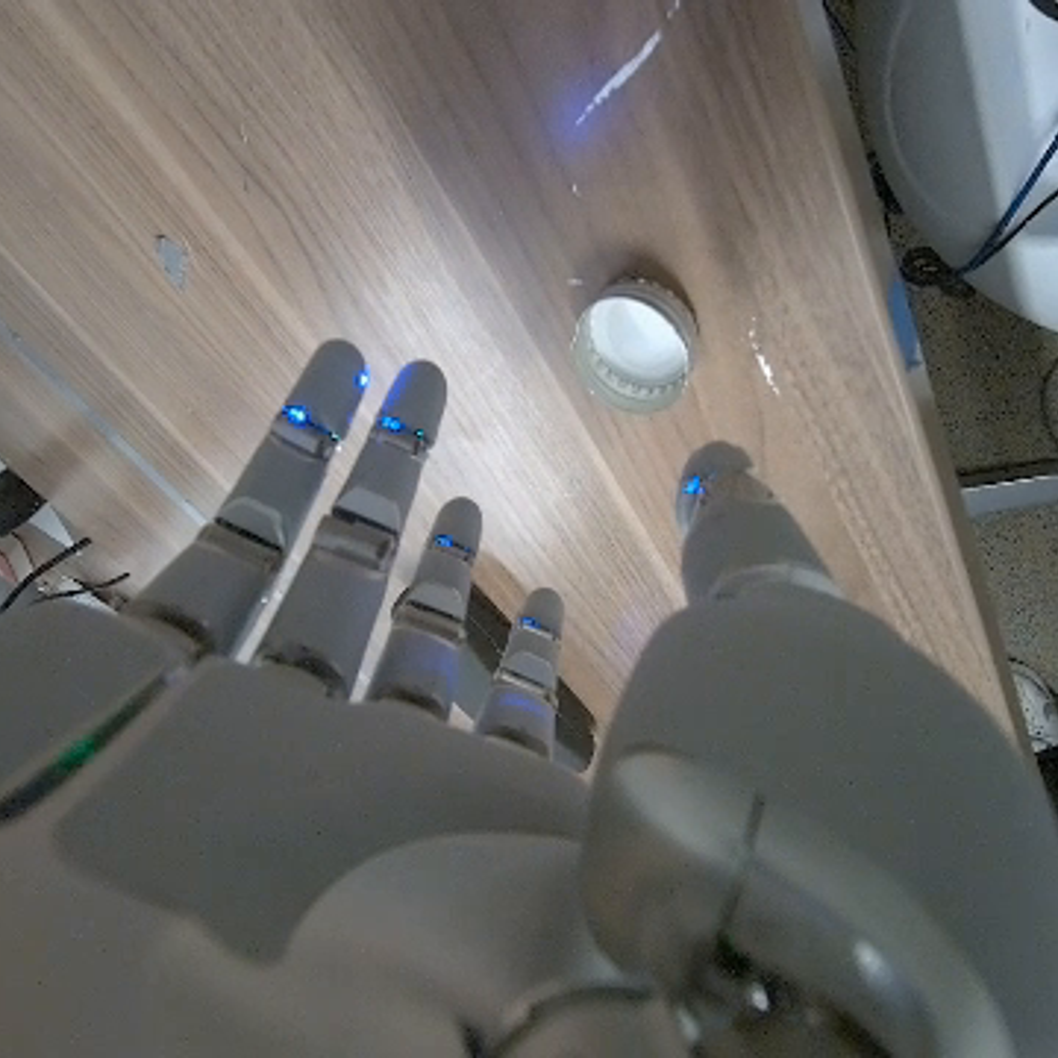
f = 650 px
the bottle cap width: 3.7 centimeters
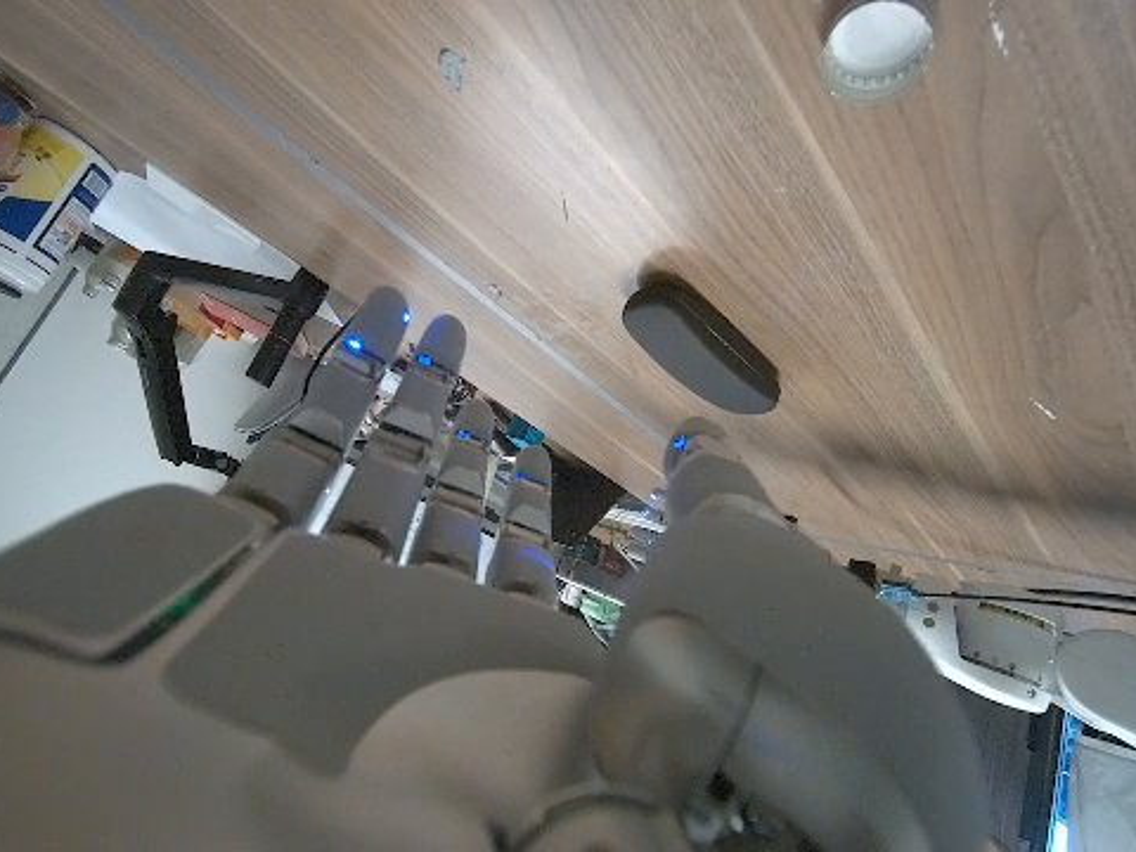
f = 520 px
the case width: 6.1 centimeters
